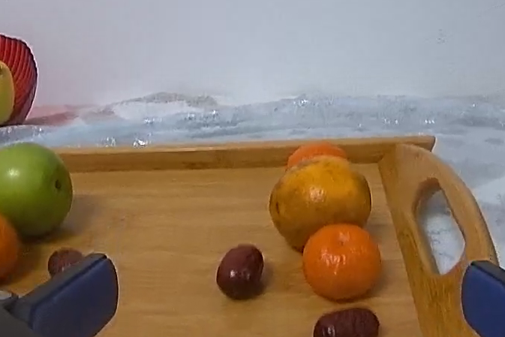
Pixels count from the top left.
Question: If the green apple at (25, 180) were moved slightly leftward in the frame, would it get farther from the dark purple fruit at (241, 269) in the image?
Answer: yes

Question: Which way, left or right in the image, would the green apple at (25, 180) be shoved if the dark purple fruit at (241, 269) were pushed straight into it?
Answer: left

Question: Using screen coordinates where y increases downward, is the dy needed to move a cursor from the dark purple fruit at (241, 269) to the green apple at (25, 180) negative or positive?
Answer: negative

